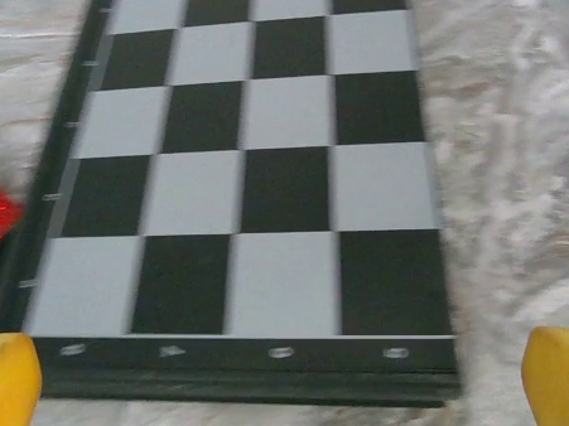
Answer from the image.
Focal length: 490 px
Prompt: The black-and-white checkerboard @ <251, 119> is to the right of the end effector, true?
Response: Nope

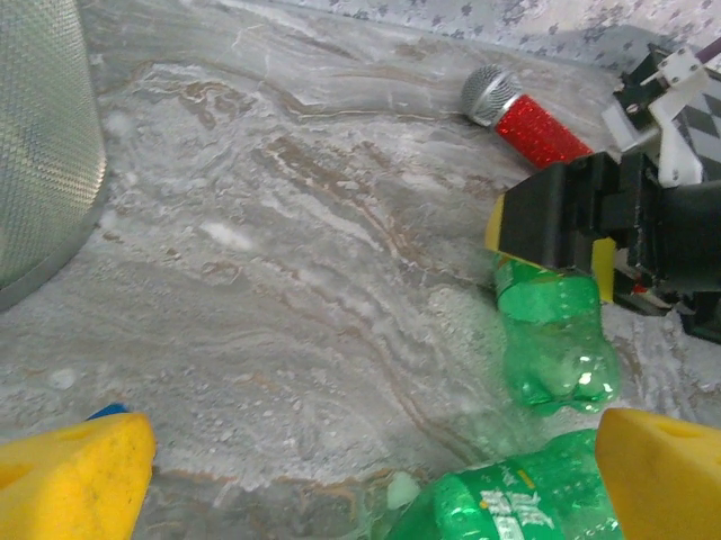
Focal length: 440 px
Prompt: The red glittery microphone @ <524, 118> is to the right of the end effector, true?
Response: Yep

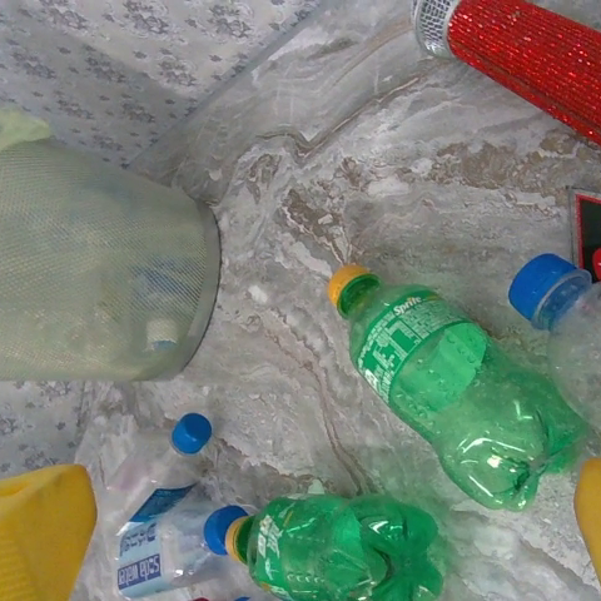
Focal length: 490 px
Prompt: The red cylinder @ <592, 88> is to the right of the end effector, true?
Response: Yep

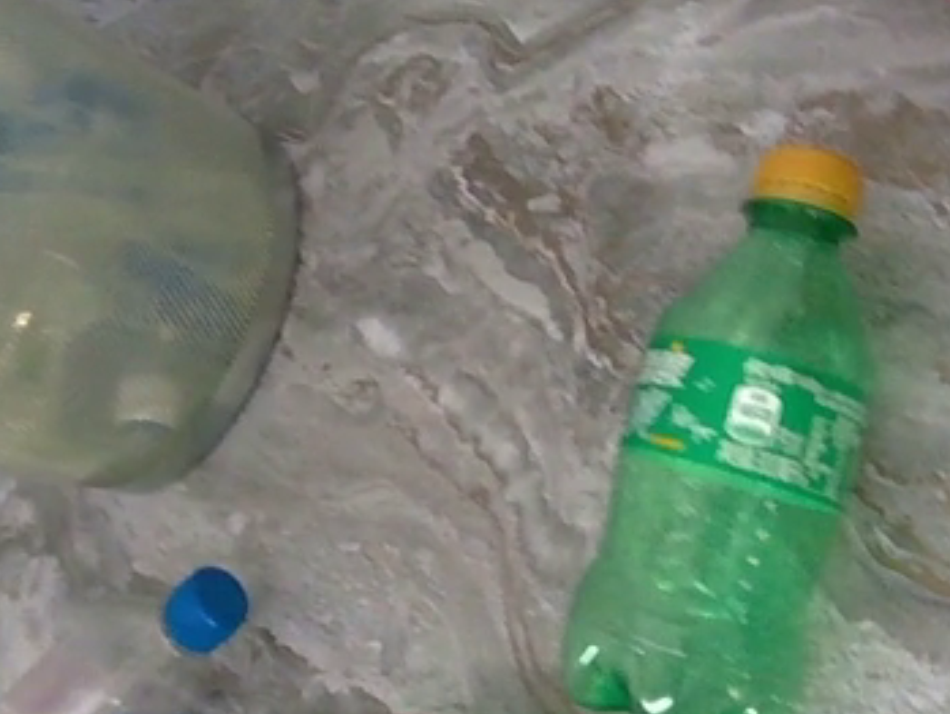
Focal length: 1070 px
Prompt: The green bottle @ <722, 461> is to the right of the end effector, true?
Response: Yep

